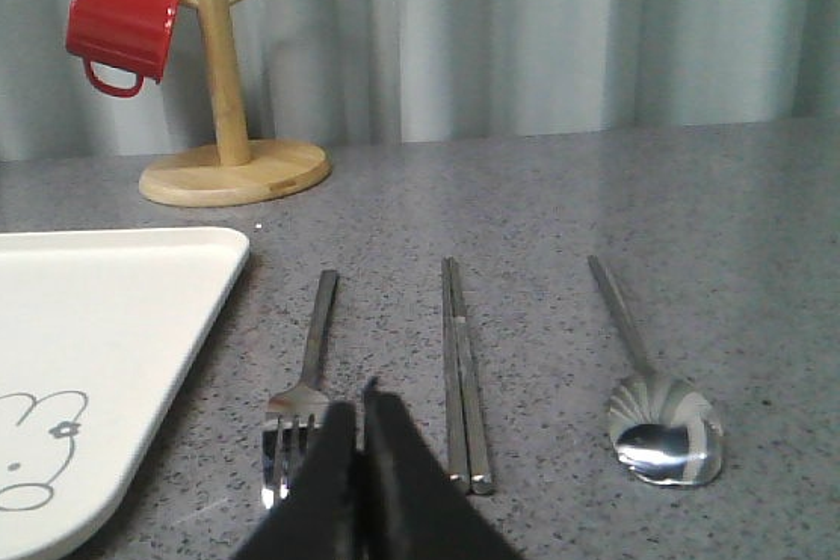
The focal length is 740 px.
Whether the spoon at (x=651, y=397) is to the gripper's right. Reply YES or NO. YES.
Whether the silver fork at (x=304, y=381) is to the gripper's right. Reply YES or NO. NO.
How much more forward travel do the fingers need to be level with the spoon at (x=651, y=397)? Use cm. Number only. 13.9
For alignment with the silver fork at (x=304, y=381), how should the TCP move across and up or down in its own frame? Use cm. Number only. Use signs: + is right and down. [-2.4, 8.8]
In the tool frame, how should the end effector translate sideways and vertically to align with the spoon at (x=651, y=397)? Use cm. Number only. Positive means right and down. [10.5, 7.5]
